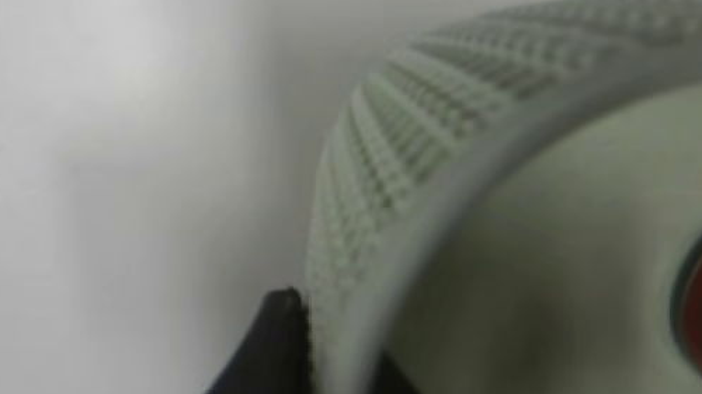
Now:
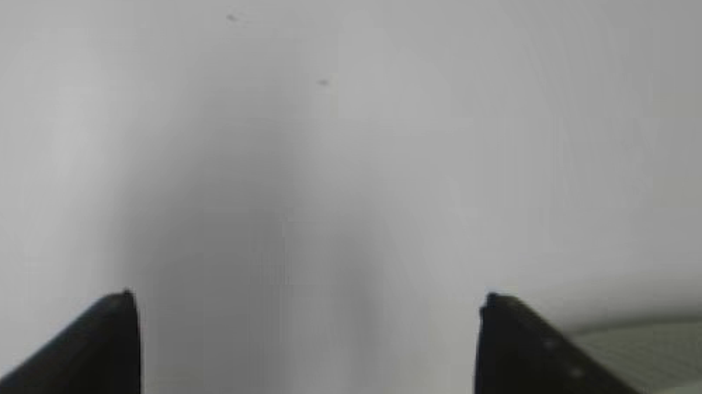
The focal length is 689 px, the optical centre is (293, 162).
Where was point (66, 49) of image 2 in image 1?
out of view
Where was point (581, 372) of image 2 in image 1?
on the gripper
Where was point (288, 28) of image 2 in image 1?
out of view
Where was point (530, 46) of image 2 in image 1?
out of view
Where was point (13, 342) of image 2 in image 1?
out of view
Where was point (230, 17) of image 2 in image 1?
out of view
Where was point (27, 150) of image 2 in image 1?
out of view
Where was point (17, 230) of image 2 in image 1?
out of view
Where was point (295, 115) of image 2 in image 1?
out of view
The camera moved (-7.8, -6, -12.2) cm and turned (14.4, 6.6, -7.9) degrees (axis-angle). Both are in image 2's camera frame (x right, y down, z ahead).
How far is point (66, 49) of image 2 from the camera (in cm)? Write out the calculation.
In image 1: out of view, so can't triangulate
Depth ≈ 27.6 cm
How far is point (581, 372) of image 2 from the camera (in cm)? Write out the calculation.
In image 1: it moves with the camera, so can't triangulate
Depth ≈ 9.1 cm
